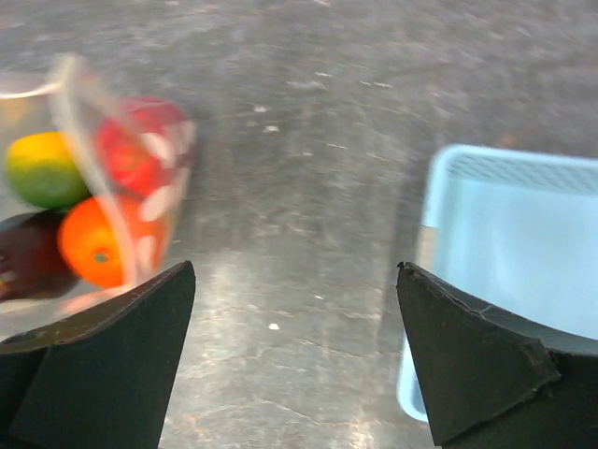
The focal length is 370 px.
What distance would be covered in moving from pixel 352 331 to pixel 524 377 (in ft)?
0.999

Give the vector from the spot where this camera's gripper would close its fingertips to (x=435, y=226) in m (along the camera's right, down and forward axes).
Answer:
(0.105, -0.016, 0.124)

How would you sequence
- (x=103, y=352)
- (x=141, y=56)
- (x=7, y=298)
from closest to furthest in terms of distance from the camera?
1. (x=103, y=352)
2. (x=7, y=298)
3. (x=141, y=56)

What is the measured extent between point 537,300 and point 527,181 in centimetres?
11.3

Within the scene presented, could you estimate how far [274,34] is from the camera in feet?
1.249

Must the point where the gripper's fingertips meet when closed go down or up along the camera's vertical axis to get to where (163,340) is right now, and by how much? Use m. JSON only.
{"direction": "down", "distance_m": 0.019}

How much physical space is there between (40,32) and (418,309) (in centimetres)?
51.2

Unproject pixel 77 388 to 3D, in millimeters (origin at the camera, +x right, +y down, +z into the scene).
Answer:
(-43, 32, 71)

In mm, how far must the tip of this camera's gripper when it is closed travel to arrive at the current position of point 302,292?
224

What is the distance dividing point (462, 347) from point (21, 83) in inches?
20.59

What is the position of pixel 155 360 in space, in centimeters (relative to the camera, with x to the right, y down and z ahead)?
(-4.3, 4.0, 10.9)

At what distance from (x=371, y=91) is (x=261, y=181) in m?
0.144

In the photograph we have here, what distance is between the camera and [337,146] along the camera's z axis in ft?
1.209

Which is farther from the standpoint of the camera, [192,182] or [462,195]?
[192,182]

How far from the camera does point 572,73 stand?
1.128ft

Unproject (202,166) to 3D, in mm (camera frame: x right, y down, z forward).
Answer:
(-102, -63, 385)

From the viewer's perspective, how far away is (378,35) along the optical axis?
36.7 cm

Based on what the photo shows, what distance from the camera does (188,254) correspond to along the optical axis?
15.09 inches

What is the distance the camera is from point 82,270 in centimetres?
27.4

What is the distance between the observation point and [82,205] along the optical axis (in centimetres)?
27.2

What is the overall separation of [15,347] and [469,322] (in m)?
0.094

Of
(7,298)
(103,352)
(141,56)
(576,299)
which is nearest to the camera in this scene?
(103,352)

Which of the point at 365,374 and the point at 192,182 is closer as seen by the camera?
the point at 365,374

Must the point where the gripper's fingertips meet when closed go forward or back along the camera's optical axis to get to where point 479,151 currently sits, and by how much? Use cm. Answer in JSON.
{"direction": "forward", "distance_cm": 12.1}

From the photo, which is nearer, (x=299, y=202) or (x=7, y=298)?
(x=7, y=298)

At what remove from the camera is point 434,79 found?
0.359 metres

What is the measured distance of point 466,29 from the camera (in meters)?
0.357
